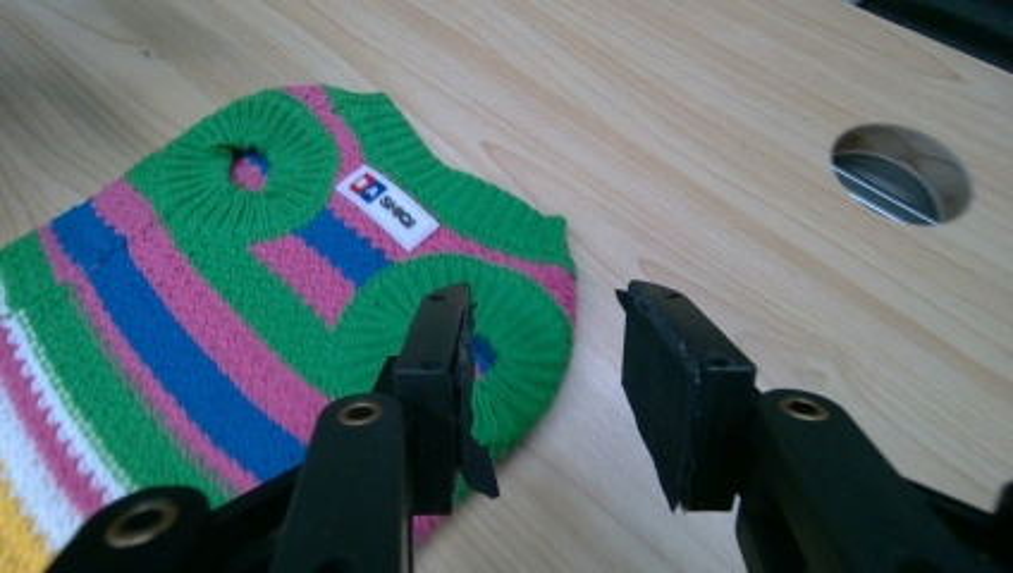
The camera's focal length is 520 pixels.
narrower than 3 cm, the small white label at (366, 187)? Yes
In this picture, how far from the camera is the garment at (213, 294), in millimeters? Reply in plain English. From where the picture was taken, the garment at (213, 294) is about 163 mm away.
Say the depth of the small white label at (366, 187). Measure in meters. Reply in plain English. The distance from the camera to the small white label at (366, 187) is 0.18 m.
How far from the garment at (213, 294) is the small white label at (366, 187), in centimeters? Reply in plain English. The real-world distance between the small white label at (366, 187) and the garment at (213, 294) is approximately 6 cm.
